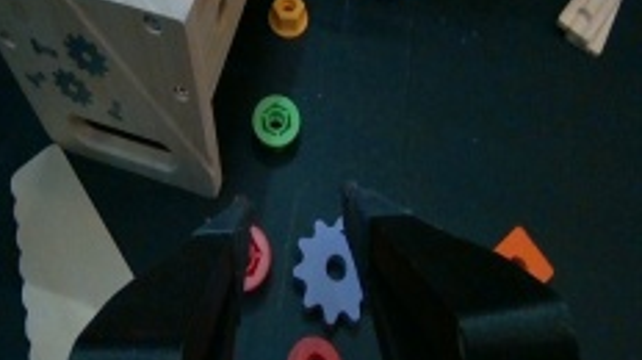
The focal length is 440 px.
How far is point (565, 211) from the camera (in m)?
0.281
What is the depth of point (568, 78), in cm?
32.8
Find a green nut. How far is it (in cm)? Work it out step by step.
Pixel: (278, 120)
Endpoints: (253, 121), (300, 121)
Span in the image = 300 - 253 = 47 px
Actual span ~ 3.1 cm
Depth = focal length * actual span / span in the image = 440 * 3.1 / 47 = 29.0 cm
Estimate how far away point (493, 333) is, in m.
0.072
